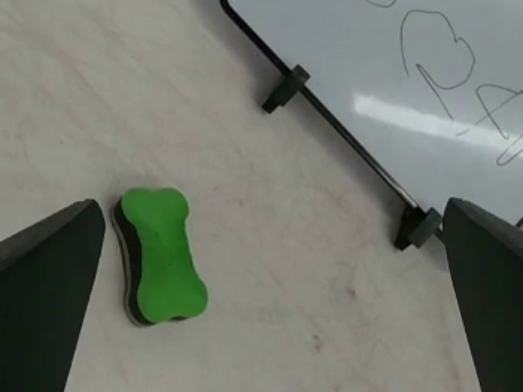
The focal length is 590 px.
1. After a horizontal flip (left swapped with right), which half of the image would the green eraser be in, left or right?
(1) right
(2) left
1
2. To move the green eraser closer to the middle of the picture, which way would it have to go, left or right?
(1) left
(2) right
2
